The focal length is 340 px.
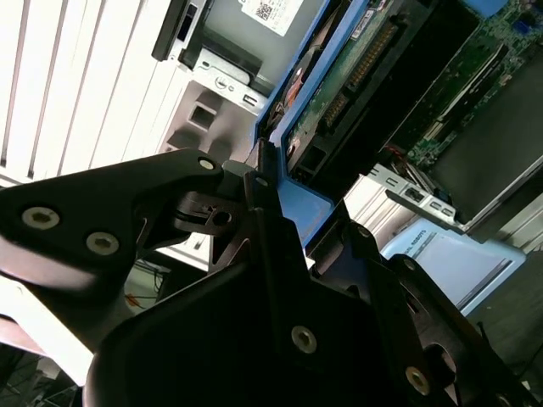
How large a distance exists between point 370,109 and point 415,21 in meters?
0.031

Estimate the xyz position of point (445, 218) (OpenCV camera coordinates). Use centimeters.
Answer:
(17.3, 1.7, 32.9)

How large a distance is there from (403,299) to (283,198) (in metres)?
0.059

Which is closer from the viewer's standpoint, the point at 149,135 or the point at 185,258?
the point at 149,135

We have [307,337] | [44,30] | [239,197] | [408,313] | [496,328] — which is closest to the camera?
[307,337]

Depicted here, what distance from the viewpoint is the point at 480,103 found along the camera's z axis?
16.59 inches

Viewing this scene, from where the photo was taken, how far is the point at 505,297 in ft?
5.833

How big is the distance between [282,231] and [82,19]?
0.441 meters

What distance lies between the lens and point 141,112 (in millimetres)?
454

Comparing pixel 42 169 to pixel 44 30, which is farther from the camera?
pixel 42 169

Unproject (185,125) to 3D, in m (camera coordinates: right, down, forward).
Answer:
(-0.116, -0.104, 0.457)

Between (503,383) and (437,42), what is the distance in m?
0.103

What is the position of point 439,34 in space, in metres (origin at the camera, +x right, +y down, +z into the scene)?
(0.055, -0.055, 0.108)

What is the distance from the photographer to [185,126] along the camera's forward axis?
0.458 metres

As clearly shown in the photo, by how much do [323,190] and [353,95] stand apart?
3.9 cm

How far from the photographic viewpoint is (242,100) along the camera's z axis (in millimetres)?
275

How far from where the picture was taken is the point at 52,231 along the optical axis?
0.065 metres

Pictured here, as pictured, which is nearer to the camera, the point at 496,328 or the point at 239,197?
the point at 239,197

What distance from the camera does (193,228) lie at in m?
0.107

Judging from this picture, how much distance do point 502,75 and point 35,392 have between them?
2.759 meters

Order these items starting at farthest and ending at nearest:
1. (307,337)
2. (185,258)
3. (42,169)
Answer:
(185,258) → (42,169) → (307,337)

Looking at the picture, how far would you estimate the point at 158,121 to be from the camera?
0.461m

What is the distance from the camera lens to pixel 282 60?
10.65 inches
